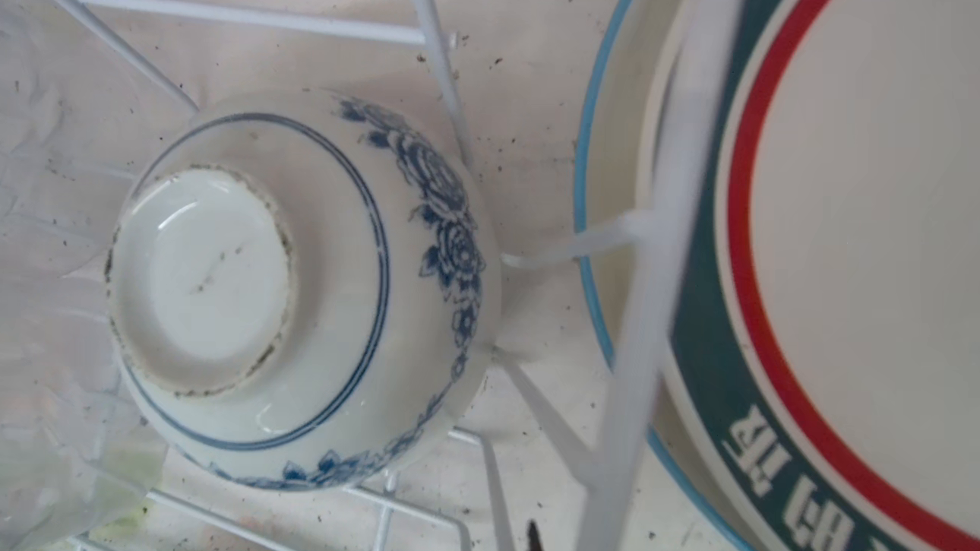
> Holding the camera still, in which sideways direction must the teal-and-red-rimmed plate at x=968, y=203 be moved to be centred in the image?
left
> Which direction, right or left, would a robot push the teal-and-red-rimmed plate at x=968, y=203 to get it to the upturned blue-and-white bowl at x=305, y=296?
left
> Is the upturned blue-and-white bowl at x=305, y=296 less than 4 cm wide from edge to edge?
no
> In the image, should the upturned blue-and-white bowl at x=305, y=296 move up or down to reach the teal-and-red-rimmed plate at x=968, y=203?
up
